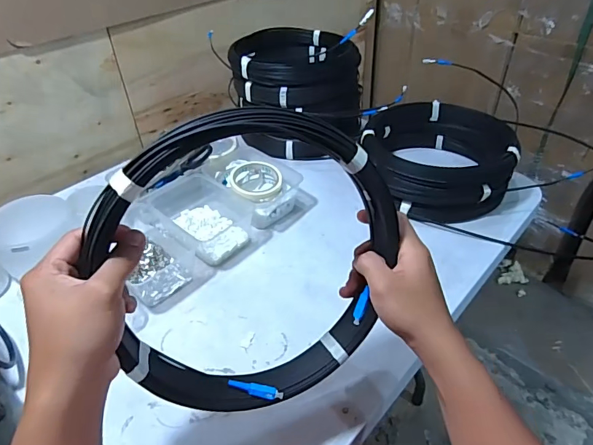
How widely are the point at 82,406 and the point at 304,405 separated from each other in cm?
28.3

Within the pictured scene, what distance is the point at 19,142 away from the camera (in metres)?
0.882

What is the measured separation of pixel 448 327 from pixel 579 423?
1.105 meters

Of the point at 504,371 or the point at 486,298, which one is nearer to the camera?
the point at 504,371

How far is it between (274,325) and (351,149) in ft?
1.092

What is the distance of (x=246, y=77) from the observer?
2.779 feet

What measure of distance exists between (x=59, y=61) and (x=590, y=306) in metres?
1.740

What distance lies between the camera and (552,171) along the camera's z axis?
1335mm

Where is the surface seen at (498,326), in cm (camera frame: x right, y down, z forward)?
(67.9, 35.1, 141.8)

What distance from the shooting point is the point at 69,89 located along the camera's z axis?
91.8cm

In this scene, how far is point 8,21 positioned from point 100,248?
0.736m

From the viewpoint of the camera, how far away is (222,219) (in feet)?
2.502

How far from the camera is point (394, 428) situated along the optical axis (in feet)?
3.883

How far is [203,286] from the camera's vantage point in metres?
0.665

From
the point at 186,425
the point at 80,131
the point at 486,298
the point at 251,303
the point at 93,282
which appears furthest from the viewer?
the point at 486,298

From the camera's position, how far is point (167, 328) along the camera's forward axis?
604 millimetres

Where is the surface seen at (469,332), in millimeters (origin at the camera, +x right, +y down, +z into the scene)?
(583, 369, 1416)

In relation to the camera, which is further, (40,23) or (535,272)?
(535,272)

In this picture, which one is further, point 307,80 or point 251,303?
point 307,80

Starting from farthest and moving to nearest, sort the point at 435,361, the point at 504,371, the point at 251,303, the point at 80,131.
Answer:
the point at 504,371 > the point at 80,131 > the point at 251,303 > the point at 435,361

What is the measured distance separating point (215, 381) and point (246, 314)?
0.227 metres

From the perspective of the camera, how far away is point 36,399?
10.87 inches

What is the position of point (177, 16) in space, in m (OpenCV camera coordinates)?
(-0.286, -0.495, 1.010)
